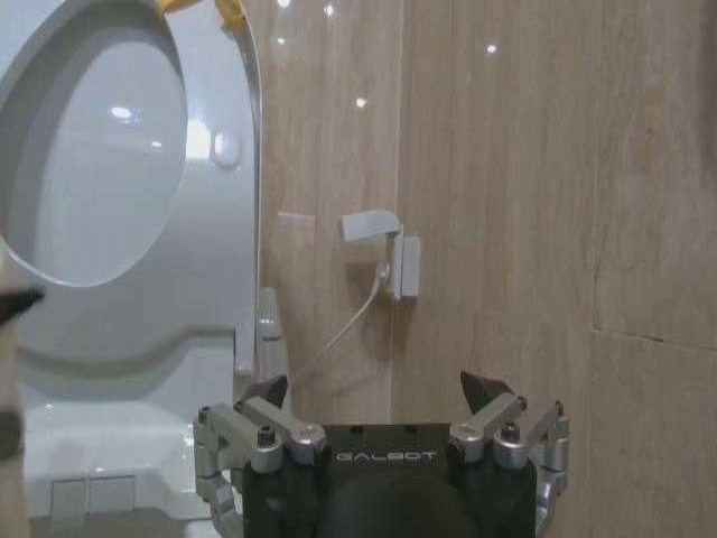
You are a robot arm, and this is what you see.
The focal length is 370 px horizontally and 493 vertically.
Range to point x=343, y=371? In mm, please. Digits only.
838
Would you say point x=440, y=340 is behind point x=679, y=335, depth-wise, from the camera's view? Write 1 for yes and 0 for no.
1
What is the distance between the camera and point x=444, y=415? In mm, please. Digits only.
578
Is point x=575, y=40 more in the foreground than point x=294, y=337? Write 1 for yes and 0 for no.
1
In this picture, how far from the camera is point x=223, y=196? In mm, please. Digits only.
418
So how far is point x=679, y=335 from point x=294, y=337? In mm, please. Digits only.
692
